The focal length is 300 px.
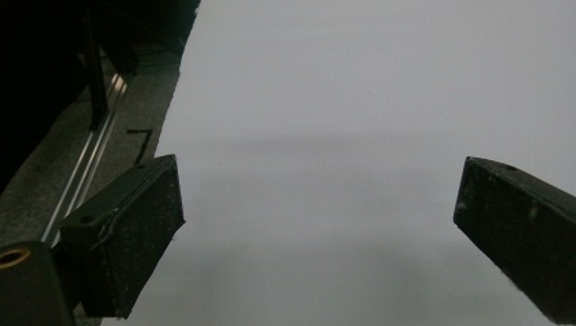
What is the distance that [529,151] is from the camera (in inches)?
8.01

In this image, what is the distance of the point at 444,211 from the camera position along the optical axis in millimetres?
185

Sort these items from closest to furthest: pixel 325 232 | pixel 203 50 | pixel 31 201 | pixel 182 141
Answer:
pixel 325 232
pixel 182 141
pixel 203 50
pixel 31 201

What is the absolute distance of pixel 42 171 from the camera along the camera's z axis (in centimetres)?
105.7

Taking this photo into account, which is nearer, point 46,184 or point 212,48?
point 212,48

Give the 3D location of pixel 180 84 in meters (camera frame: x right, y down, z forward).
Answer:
(-0.096, -0.070, 0.261)

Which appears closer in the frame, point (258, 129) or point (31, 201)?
point (258, 129)

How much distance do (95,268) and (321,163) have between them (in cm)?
16.3

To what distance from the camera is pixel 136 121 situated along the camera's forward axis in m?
1.305

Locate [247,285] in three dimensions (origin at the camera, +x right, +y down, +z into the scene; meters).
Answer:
(-0.023, 0.070, 0.167)

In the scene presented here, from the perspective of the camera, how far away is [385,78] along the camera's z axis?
0.251 meters

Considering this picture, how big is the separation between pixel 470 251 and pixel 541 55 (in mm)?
205

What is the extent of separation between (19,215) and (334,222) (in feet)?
4.028

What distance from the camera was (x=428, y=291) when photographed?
159 millimetres

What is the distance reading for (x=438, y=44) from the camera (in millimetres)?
271

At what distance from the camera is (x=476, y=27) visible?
0.281 m

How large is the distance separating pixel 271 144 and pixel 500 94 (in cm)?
18.8
